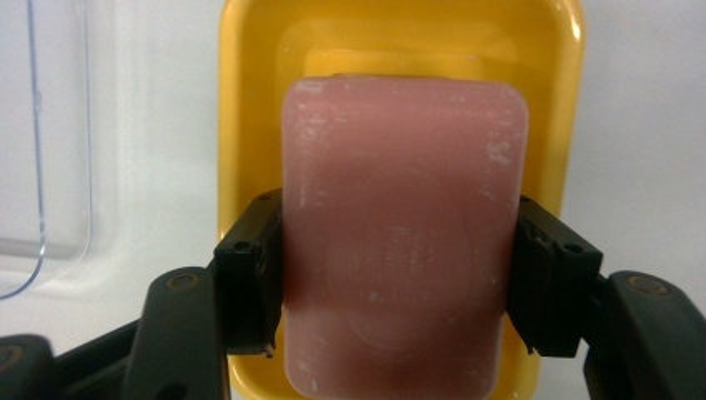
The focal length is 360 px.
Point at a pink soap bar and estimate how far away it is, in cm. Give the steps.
Pixel: (403, 145)
Edges: (285, 237), (512, 237)
Size in pixels = 512 − 285 = 227 px
Real size ≈ 4.5 cm
Depth = focal length × real size ÷ size in pixels = 360 × 4.5 ÷ 227 = 7.1 cm
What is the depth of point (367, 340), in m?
0.073
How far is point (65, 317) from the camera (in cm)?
15.2
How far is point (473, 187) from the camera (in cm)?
6.6
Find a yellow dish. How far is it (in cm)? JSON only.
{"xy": [507, 40], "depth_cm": 10.3}
